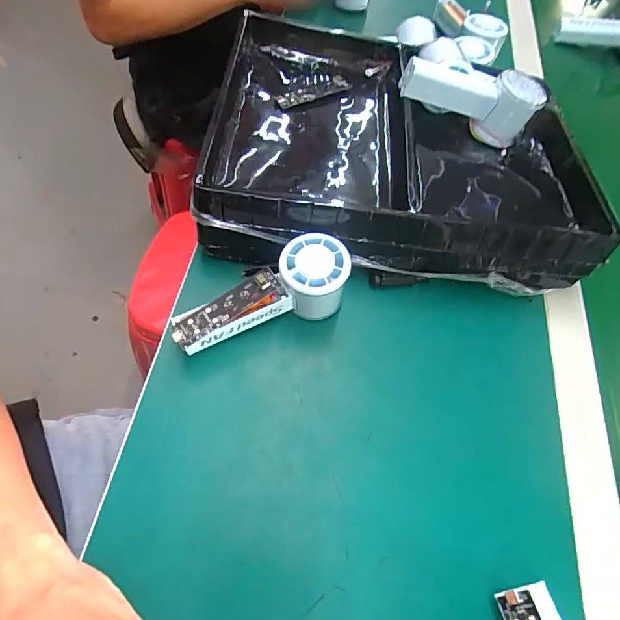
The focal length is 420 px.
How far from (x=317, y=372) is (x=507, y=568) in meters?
0.203

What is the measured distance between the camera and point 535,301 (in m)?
0.419

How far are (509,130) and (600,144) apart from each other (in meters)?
0.429

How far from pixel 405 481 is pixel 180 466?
0.570 ft

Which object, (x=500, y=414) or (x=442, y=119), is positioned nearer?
(x=500, y=414)

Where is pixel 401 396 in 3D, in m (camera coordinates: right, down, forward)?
(0.078, 0.073, 0.361)

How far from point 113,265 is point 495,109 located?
1.142m

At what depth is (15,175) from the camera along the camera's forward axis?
142.7 cm

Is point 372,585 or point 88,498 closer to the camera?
point 372,585

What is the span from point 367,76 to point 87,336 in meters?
0.966

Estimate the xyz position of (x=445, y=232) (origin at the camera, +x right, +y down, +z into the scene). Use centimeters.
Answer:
(11.5, -6.6, 35.9)

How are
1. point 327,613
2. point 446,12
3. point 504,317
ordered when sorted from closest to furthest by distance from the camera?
point 327,613, point 504,317, point 446,12

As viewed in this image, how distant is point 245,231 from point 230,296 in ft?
0.205

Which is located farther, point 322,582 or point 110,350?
point 110,350

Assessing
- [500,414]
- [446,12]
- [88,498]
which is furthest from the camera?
[446,12]

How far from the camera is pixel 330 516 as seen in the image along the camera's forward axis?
0.324 metres

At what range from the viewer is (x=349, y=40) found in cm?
49.9

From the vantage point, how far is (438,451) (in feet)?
1.119

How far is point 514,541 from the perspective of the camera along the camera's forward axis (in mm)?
320

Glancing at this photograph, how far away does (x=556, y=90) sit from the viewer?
0.730 m

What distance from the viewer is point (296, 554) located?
0.318m

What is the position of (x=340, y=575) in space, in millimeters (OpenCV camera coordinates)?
(23, 197, 314)

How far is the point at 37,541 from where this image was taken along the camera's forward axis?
0.854 ft
